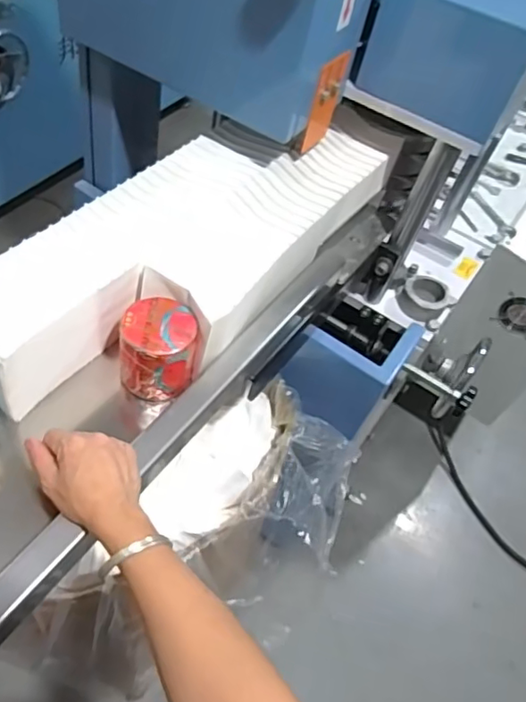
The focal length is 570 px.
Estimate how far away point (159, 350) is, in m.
0.616
